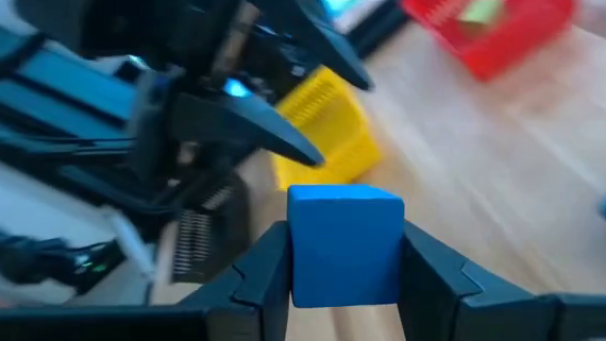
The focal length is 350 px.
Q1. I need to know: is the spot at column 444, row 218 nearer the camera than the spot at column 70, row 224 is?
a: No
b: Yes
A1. b

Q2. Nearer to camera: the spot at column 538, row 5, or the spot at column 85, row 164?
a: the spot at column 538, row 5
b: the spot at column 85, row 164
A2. a

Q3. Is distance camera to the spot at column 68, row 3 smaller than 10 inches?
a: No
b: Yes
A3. b

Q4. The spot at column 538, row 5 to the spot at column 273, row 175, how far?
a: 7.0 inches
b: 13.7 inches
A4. b

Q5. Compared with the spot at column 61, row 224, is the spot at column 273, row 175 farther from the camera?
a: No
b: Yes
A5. a

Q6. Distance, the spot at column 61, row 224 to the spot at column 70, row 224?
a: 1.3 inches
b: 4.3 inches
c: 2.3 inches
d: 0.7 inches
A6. c

